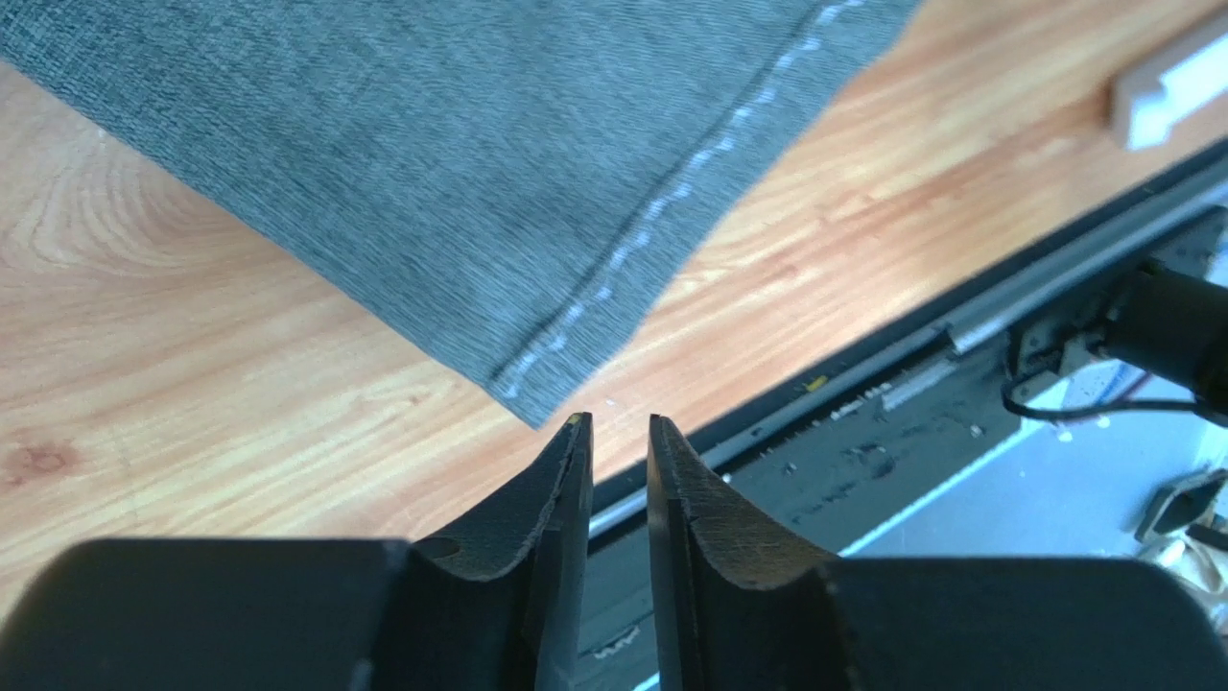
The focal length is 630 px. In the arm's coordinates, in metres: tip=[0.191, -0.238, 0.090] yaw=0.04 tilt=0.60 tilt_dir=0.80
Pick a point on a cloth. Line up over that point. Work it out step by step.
Cloth: pixel (492, 154)
Where the gripper would land: (516, 310)
Offset right in the picture ~ -0.004 m
Offset up in the picture ~ 0.051 m
Picture right, in the arm's axes = (cos(yaw), sin(yaw)) = (cos(0.04), sin(0.04)) = (0.999, 0.040)
Picture up, in the arm's axes = (-sin(yaw), cos(yaw)) = (-0.040, 0.999)
Move = offset right * picture right + offset up * picture up = -0.004 * (0.999, 0.040) + 0.051 * (-0.040, 0.999) = (-0.006, 0.051) m
New position = tip + move = (0.191, -0.238) + (-0.006, 0.051) = (0.185, -0.187) m
Length of the move = sqrt((-0.006)**2 + 0.051**2) = 0.051 m
Lined up already (within 0.02 m)? 0.051 >= 0.02, so no
